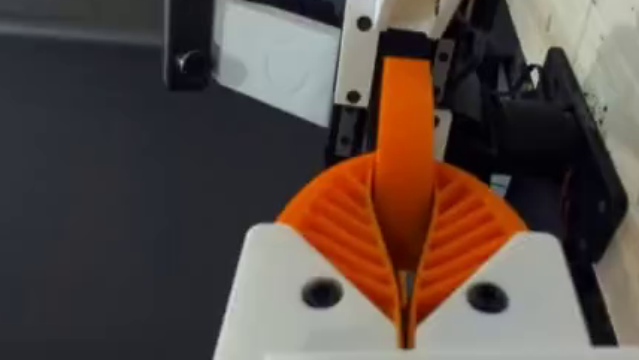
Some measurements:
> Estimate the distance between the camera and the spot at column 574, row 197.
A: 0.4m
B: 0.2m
A
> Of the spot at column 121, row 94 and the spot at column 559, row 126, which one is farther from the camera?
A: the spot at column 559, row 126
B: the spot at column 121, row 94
B
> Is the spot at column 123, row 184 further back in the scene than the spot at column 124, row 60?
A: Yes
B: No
B
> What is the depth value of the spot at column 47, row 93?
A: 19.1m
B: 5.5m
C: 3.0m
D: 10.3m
C
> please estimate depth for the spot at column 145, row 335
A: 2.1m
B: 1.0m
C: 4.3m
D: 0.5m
A
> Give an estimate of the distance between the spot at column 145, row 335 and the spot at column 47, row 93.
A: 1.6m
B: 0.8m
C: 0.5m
A
